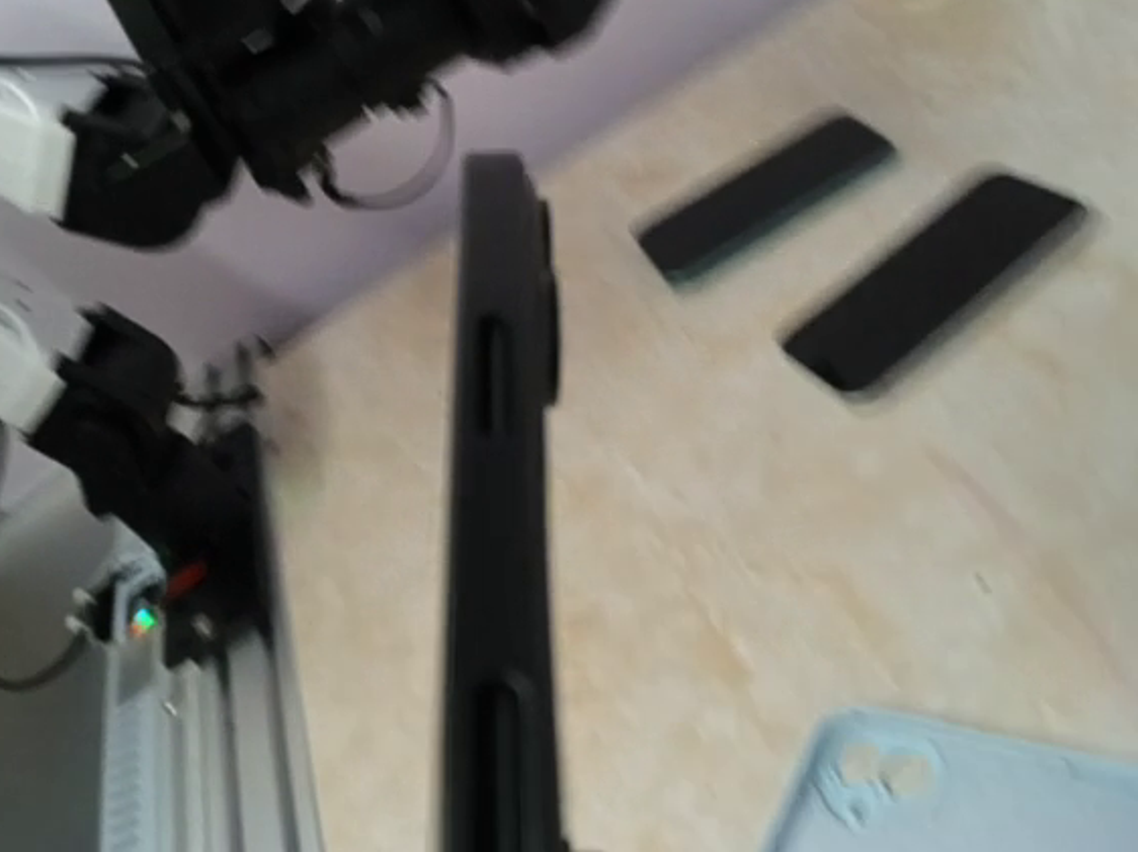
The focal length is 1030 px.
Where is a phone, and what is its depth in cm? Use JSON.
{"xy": [798, 175], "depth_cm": 55.8}
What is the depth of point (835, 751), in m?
0.322
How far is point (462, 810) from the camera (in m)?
0.063
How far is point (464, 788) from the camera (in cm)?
6.4
